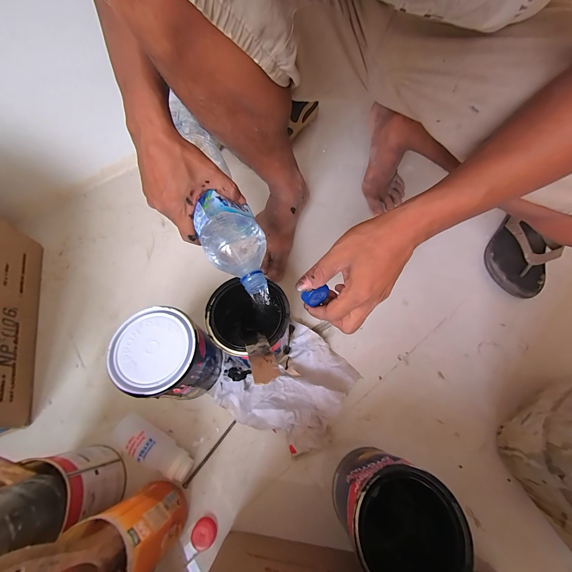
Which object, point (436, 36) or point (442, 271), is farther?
point (442, 271)

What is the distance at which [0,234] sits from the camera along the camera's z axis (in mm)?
442

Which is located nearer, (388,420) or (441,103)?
(441,103)

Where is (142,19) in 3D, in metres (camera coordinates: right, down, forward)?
(-0.106, -0.196, 0.190)

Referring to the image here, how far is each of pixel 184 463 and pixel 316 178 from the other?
589 millimetres

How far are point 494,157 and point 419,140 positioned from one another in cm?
27.3

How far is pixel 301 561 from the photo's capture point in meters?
0.284

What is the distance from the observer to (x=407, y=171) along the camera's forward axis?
0.616 meters

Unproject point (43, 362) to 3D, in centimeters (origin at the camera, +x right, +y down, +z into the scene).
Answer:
(-40.1, 12.6, 42.8)

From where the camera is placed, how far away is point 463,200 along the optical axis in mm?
232

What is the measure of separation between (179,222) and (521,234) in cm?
58.7

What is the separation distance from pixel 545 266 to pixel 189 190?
0.624 meters

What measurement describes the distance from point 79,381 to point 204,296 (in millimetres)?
237

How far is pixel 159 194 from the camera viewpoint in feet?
1.012

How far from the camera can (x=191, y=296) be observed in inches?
19.11

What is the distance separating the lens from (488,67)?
0.973 ft

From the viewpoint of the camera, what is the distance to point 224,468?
369 mm

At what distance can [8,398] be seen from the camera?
1.212 feet

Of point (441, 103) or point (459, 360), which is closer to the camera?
point (441, 103)

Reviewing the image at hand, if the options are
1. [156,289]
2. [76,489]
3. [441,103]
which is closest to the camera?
[76,489]

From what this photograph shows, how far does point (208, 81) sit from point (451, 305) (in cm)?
49.9

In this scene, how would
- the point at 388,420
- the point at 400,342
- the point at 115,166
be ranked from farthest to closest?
the point at 115,166 → the point at 400,342 → the point at 388,420

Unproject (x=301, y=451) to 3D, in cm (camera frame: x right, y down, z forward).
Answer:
(2.2, 23.6, 37.1)
